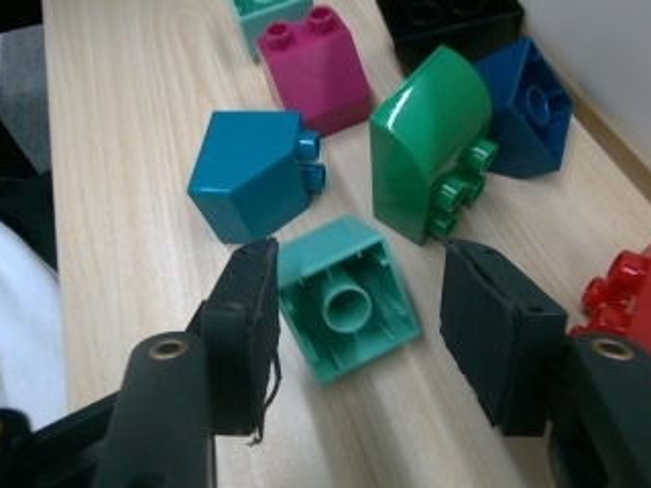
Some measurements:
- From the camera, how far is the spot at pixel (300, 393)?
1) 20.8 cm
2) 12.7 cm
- 2
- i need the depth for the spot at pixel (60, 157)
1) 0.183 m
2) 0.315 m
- 1
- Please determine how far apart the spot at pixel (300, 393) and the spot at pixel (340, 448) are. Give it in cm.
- 1.8 cm
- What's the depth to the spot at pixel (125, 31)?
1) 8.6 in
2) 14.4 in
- 1
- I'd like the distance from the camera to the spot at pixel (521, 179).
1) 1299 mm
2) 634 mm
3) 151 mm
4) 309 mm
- 3
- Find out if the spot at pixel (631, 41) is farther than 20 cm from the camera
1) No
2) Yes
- 1
